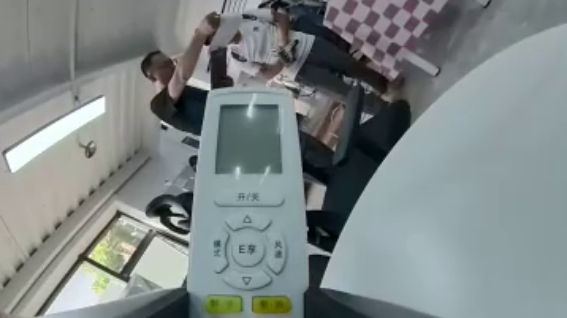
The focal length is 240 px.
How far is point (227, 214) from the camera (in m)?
0.10
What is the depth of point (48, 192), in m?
2.33
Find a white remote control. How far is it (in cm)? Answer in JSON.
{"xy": [246, 233], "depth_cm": 9.6}
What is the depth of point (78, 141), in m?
2.59
